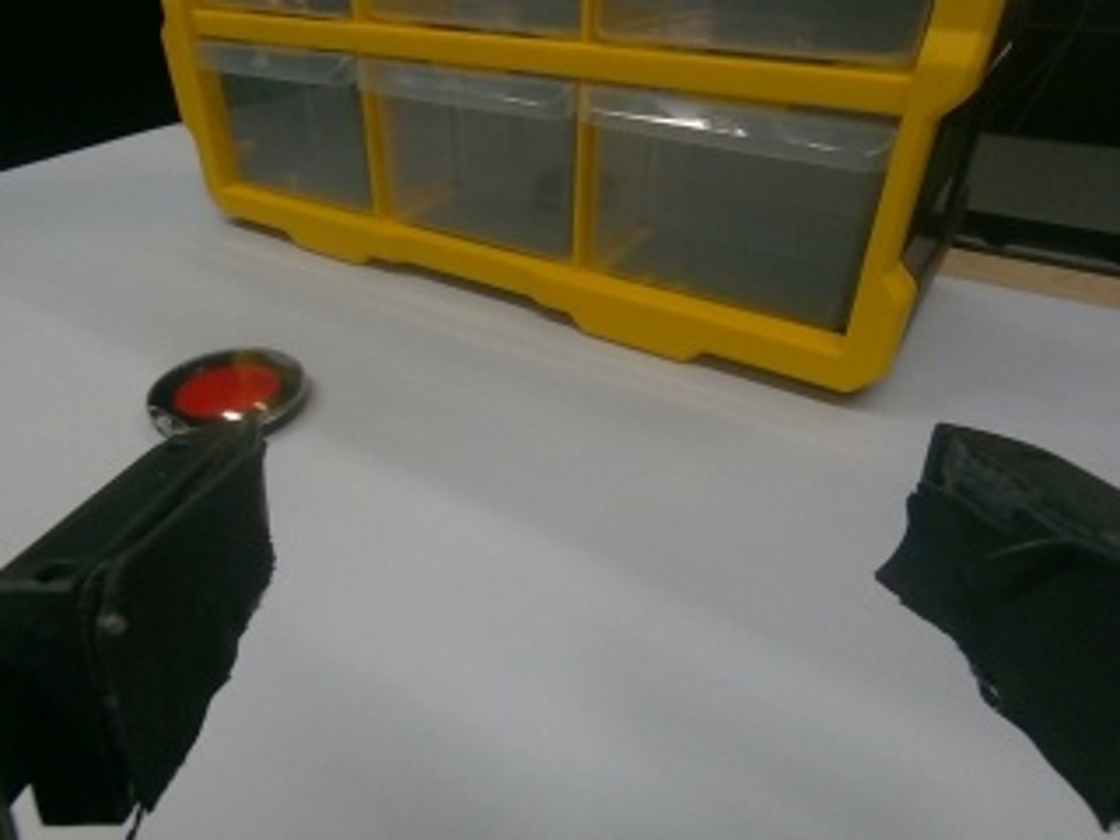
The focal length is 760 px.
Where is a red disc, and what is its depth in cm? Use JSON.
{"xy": [229, 390], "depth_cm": 30.1}
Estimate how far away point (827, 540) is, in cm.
23.7
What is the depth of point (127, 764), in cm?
6.5
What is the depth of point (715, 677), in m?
0.197
